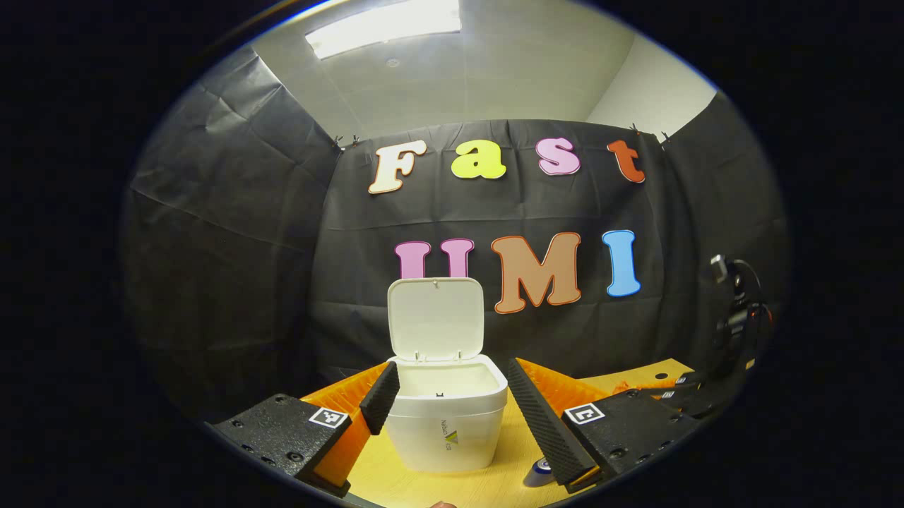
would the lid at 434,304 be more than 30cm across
No

